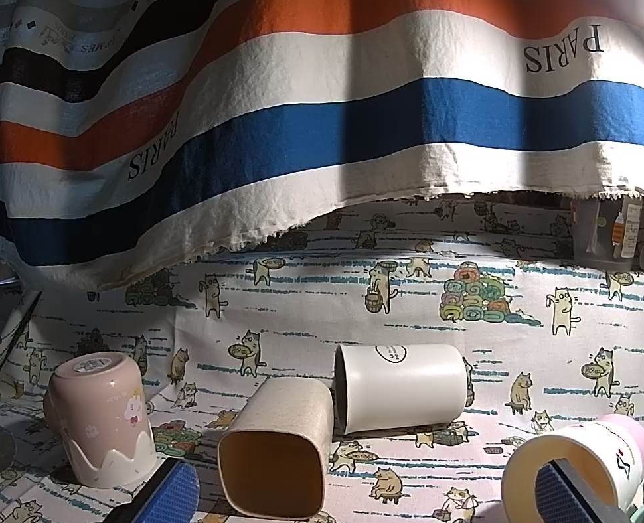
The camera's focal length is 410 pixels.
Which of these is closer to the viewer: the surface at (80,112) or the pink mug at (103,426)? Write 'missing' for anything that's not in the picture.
The pink mug at (103,426)

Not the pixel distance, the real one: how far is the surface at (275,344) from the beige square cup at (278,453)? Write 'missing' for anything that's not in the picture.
Approximately 22.4 cm

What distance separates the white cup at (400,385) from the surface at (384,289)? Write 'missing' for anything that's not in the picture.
Approximately 12.5 cm

